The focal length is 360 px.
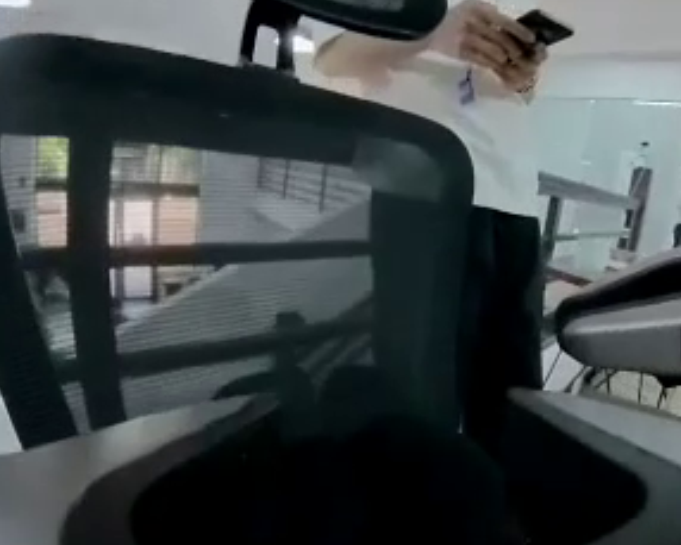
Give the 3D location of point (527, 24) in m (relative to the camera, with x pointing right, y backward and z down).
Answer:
(0.262, -0.391, -0.352)

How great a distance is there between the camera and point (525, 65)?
452 mm

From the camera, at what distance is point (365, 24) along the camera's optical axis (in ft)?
1.118

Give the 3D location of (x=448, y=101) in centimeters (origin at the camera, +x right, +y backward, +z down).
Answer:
(17.3, -52.0, -27.8)

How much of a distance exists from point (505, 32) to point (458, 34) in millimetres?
72

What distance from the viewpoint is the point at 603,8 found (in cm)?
193.9

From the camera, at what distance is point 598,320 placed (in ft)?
0.471

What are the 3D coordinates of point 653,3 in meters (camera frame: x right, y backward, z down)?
(2.349, -1.612, -1.990)

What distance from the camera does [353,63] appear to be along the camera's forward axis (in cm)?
59.4

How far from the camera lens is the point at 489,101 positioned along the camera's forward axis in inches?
20.58

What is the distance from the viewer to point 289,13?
31.6cm

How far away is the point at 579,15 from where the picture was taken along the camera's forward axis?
6.946 feet

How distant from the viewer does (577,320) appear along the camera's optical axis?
0.153 metres

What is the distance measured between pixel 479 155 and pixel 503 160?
5.2cm

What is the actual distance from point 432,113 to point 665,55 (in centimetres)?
291.6
